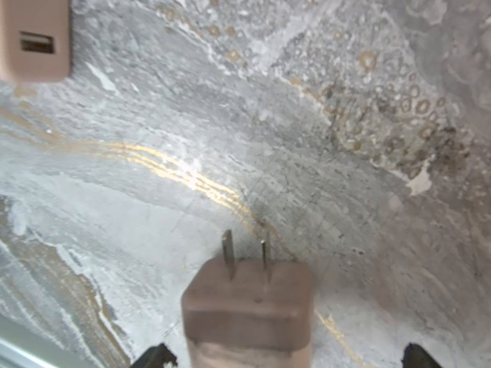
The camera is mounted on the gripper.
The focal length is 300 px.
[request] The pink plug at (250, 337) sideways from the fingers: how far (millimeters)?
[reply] Left 13 millimeters.
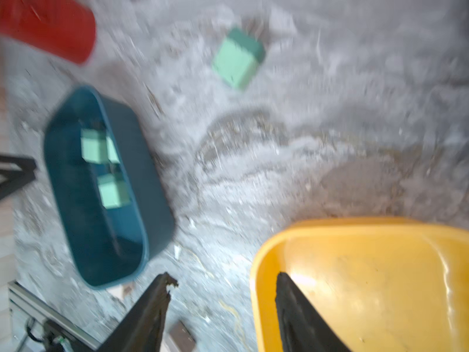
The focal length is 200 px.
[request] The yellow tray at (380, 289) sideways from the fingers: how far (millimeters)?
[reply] Right 144 millimeters.
